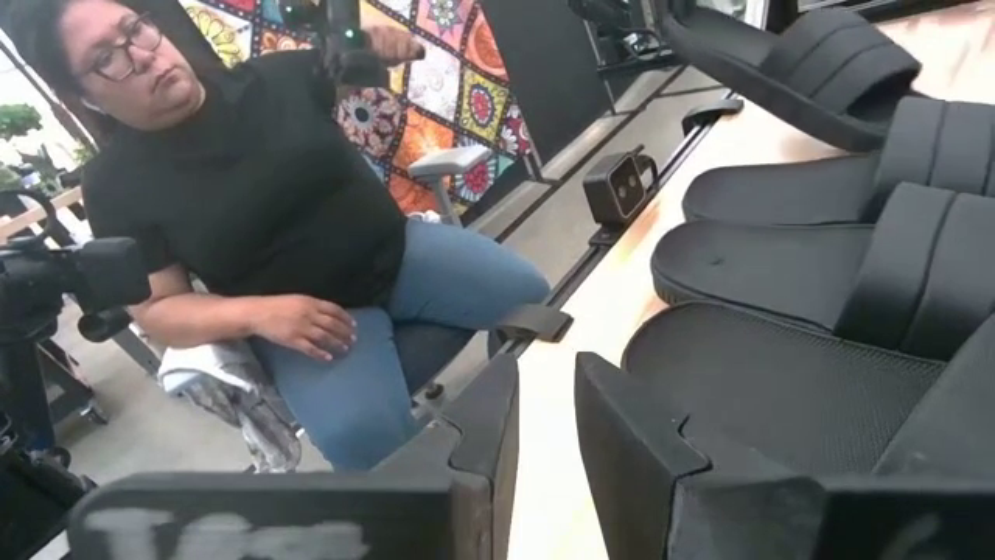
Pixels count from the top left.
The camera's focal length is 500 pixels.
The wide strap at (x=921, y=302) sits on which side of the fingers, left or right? right
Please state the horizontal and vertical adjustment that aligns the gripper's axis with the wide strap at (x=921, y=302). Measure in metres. right 0.166 meters, down 0.025 meters
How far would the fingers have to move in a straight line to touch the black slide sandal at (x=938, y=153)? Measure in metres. 0.304 meters
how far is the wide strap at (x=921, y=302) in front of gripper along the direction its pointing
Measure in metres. 0.095 meters
